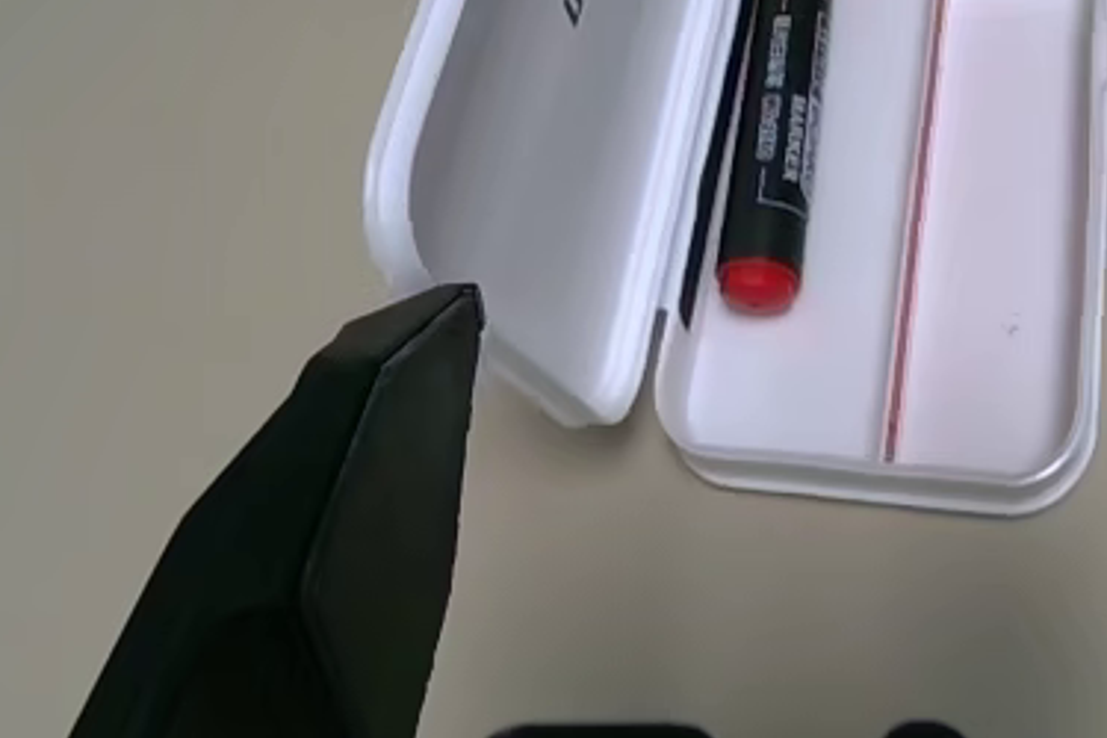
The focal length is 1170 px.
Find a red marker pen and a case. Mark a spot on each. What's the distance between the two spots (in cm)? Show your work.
Red marker pen: pixel (777, 128), depth ≈ 25.9 cm
Case: pixel (562, 92), depth ≈ 22.5 cm
Difference in the image plane ≈ 4.3 cm
Depth difference = 25.9 - 22.5 = 3.4 cm
Distance = √(difference in the image plane² + depth difference²) = √(4.3² + 3.4²) = 5.5 cm
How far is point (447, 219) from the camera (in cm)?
18.5
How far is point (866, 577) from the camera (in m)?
0.221
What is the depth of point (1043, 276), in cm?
24.2
